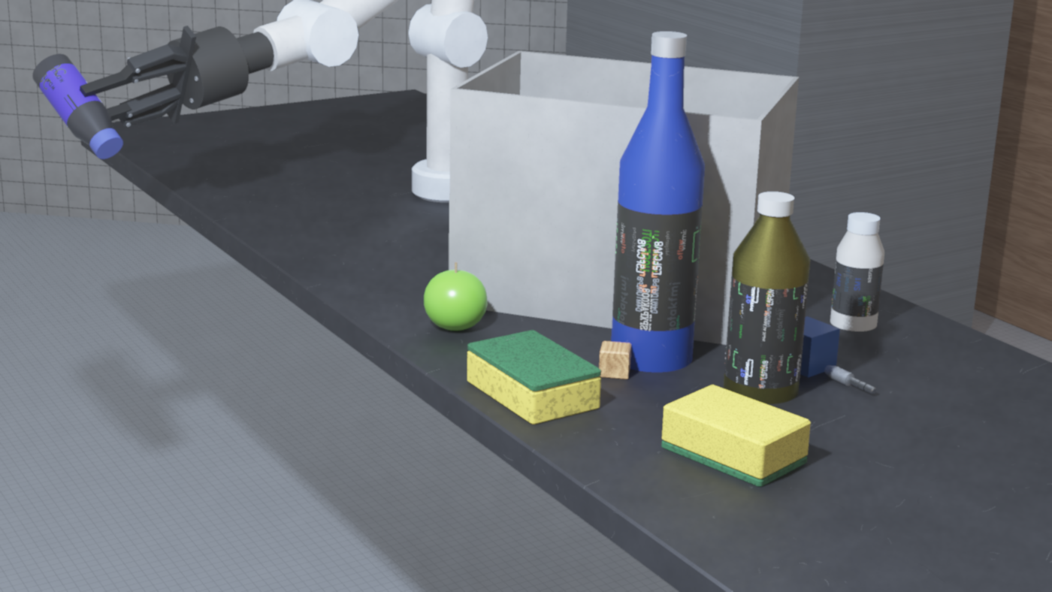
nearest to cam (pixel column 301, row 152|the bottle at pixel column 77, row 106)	the bottle at pixel column 77, row 106
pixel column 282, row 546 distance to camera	2.55 meters
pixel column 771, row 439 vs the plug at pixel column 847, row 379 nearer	pixel column 771, row 439
